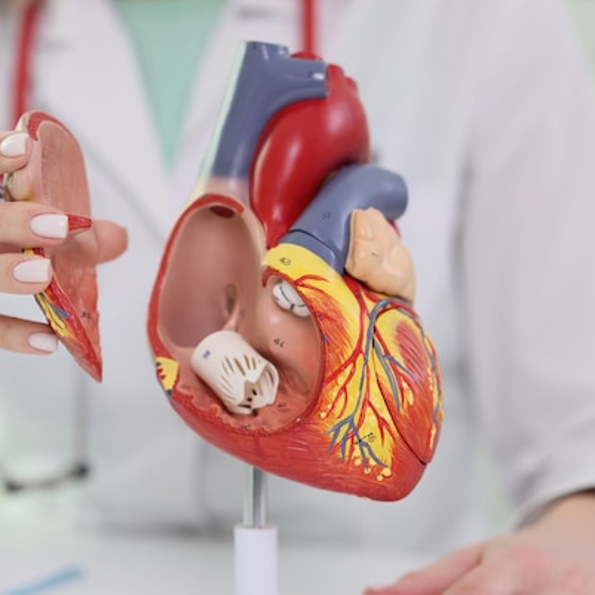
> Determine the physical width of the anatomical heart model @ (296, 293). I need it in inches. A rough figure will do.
about 4 inches
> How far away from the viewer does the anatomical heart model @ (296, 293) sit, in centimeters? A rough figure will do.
about 61 centimeters
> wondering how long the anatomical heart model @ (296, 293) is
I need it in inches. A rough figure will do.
about 6 inches
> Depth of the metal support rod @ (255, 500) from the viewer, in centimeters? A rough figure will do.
about 65 centimeters
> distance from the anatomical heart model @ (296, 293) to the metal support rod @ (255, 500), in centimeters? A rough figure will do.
about 9 centimeters
